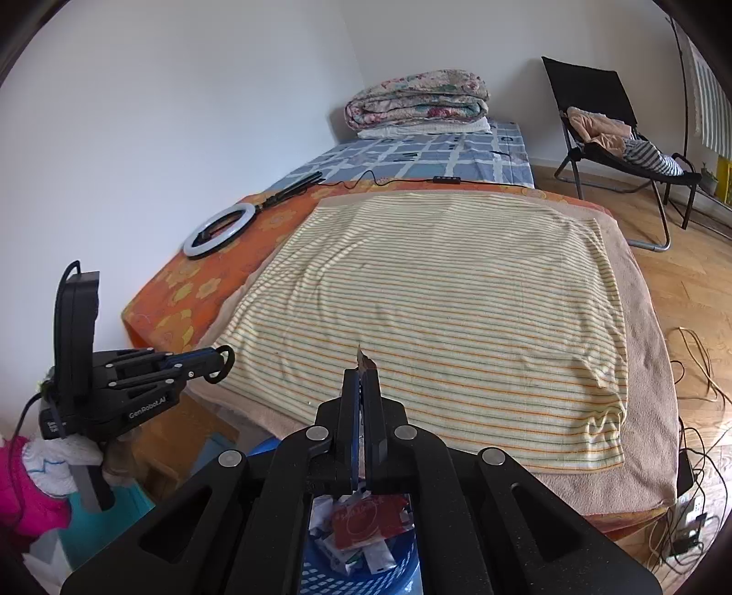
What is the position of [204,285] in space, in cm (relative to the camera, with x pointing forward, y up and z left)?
(54.3, 4.0, 33.8)

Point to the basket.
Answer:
(320, 572)

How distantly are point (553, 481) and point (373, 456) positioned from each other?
217 mm

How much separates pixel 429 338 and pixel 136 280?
2.768 ft

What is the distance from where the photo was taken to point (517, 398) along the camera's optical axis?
0.739 feet

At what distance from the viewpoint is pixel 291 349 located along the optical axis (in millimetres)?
338

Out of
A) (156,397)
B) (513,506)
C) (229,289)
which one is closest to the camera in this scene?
(513,506)

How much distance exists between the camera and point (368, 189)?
676 millimetres

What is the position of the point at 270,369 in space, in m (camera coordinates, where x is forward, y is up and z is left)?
(0.324, -0.079, 0.109)

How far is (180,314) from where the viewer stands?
1.613 feet

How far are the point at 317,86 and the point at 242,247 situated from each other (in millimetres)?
1140

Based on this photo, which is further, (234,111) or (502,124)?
(502,124)

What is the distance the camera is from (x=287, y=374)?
31.2 cm

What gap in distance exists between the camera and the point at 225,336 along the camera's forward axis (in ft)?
1.198

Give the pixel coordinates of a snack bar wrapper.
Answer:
(365, 363)

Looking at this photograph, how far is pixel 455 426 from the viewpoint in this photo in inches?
8.89

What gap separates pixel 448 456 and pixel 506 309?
0.917 feet

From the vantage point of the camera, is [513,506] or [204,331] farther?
[204,331]

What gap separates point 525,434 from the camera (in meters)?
0.201
